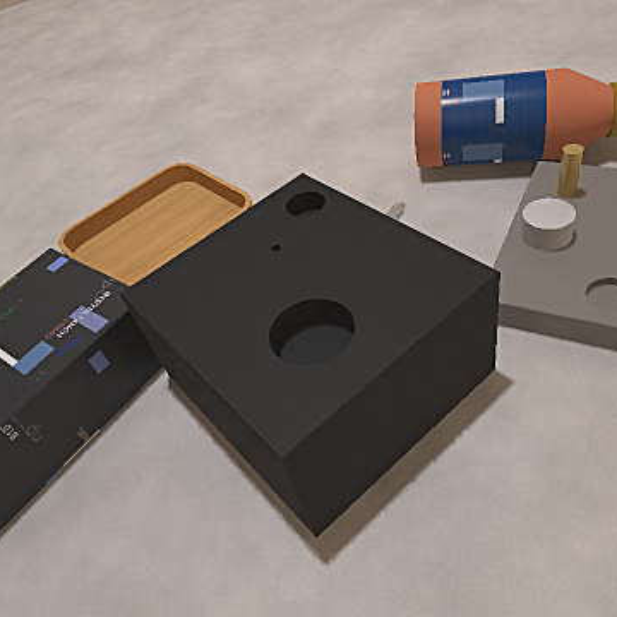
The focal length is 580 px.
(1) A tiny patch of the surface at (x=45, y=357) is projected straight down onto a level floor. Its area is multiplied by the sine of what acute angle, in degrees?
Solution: 90
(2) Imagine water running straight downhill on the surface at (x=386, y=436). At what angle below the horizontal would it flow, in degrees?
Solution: 90
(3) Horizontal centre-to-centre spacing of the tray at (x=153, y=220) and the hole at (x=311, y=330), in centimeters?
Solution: 18.4
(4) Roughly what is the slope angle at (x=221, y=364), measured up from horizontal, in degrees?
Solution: 0
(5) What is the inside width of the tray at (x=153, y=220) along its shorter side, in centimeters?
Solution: 8.6
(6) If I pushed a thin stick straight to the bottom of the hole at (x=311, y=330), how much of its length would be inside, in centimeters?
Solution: 1.4
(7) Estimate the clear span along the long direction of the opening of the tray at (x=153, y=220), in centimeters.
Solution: 9.9
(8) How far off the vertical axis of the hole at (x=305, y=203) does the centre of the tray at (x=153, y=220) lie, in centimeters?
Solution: 12.7
